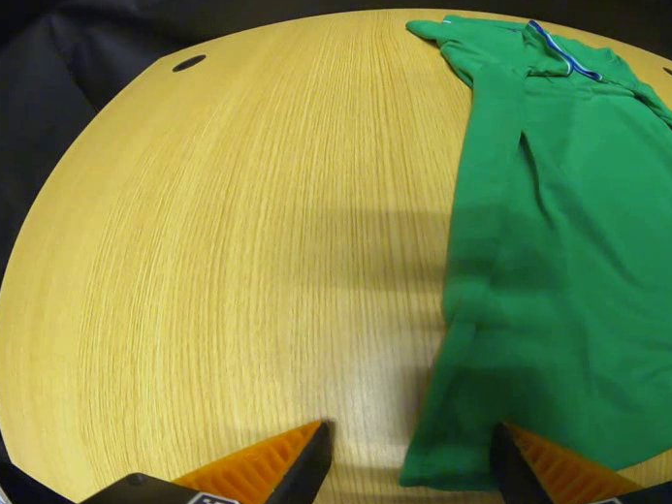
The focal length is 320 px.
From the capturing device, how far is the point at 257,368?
0.532 ft

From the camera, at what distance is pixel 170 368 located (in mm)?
180

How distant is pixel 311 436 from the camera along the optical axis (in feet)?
0.398

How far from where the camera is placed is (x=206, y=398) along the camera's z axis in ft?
0.541

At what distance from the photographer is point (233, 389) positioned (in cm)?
16.1

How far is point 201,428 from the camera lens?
15.8 centimetres

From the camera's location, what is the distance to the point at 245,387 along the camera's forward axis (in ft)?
0.526

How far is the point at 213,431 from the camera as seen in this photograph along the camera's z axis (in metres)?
0.156
